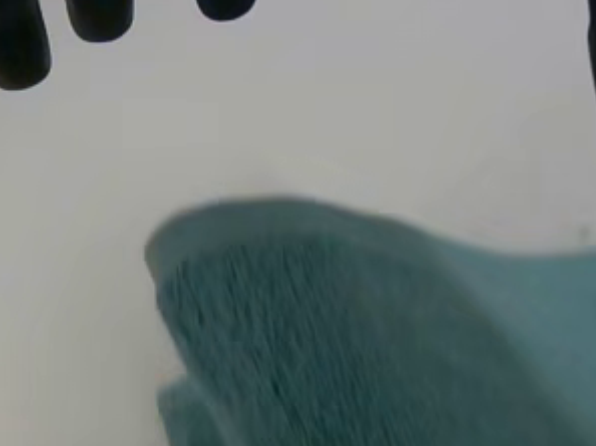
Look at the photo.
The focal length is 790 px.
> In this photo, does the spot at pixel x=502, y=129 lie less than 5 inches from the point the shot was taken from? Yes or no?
no
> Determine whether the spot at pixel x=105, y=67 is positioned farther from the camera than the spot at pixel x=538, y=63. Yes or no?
yes
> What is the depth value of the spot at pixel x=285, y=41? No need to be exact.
17 inches
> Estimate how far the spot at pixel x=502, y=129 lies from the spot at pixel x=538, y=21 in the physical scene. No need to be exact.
2 inches
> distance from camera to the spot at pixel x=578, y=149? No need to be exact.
12 inches
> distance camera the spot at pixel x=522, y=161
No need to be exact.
12 inches
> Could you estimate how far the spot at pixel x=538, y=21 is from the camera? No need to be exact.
14 inches
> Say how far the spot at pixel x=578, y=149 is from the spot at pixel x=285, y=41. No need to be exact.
7 inches
